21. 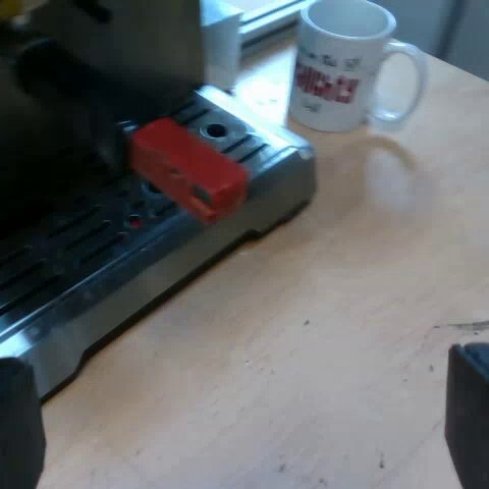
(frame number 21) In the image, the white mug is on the right.
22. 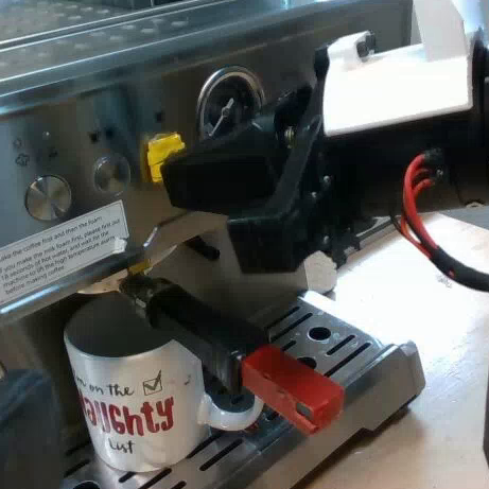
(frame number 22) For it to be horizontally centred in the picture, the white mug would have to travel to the right.
